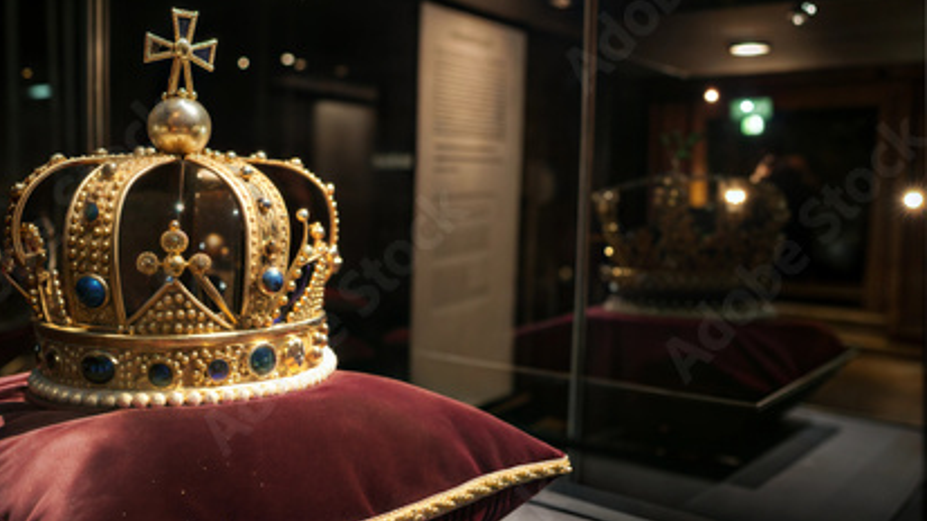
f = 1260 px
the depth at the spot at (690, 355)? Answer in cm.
100 cm
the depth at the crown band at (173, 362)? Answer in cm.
80 cm
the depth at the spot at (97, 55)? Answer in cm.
116 cm
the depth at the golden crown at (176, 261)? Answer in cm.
79 cm
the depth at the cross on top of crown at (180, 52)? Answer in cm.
86 cm
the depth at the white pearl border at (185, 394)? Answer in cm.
79 cm
